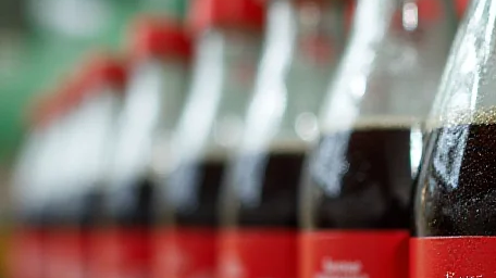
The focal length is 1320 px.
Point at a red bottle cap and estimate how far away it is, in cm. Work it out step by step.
Location: (224, 4)
Edges: (189, 4), (262, 5)
Span in pixels = √((262 - 189)² + (5 - 4)²) = 73 px
Actual span ≈ 3.0 cm
Distance = focal length · actual span / span in pixels = 1320 · 3.0 / 73 = 54.2 cm
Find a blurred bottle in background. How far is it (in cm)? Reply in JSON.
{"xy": [135, 260], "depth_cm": 60.6}
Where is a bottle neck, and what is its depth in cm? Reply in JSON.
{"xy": [395, 39], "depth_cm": 44.1}
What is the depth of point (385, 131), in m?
0.42
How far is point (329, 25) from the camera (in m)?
0.51
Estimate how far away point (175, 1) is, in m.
0.70
